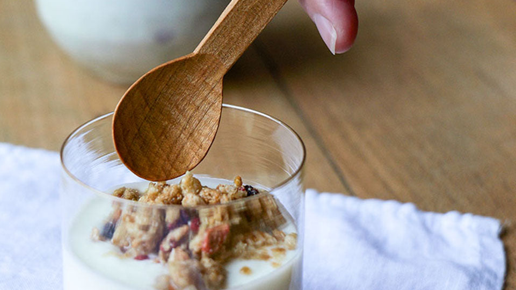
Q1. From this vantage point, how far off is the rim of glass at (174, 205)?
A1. 0.335 m

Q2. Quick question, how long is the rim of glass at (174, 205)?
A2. 0.069 m

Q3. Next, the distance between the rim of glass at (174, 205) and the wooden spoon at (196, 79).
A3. 0.057 m

